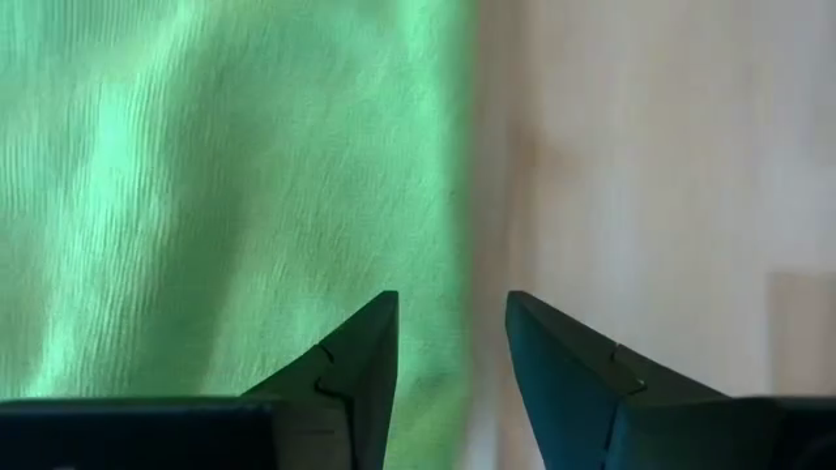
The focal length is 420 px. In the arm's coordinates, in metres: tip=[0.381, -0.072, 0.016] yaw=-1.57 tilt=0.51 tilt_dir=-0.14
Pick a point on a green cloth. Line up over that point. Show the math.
Green cloth: at (233, 131)
Going straight down, the gripper lands at: (449, 311)
Gap right in the picture ≈ -0.068 m
Gap up in the picture ≈ 0.055 m
Picture right, in the arm's axes = (cos(yaw), sin(yaw)) = (cos(-1.57), sin(-1.57)) = (0.001, -1.000)
Picture up, in the arm's axes = (-sin(yaw), cos(yaw)) = (1.000, 0.001)
Move = gap right · picture right + gap up · picture up = -0.068 · (0.001, -1.000) + 0.055 · (1.000, 0.001) = (0.055, 0.068) m
Goal = tip + move = (0.381, -0.072) + (0.055, 0.068) = (0.436, -0.004) m
Length of the move = √(0.055² + 0.068²) = 0.087 m
Already lined up (within 0.02 m)? 0.087 ≥ 0.02, so no
